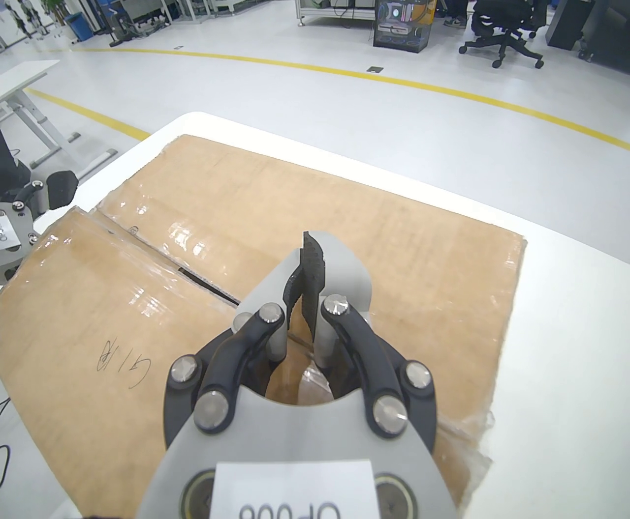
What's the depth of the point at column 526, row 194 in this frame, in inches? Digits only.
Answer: 42.1
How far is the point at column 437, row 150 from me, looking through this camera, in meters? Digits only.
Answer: 1.304
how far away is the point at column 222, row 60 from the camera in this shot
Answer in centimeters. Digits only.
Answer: 248.2
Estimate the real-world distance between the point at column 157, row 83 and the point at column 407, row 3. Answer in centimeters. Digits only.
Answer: 254.1
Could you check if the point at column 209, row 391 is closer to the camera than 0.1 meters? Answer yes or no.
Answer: Yes
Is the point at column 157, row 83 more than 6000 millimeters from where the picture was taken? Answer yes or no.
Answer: No
